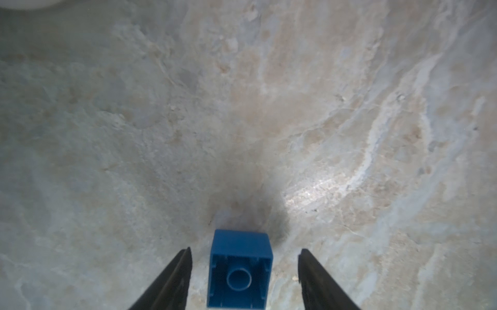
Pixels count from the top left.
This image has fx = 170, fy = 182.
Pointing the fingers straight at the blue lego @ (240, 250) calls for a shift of 0.1cm left and 0.8cm up.
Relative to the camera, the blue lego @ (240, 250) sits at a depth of 8.9cm.
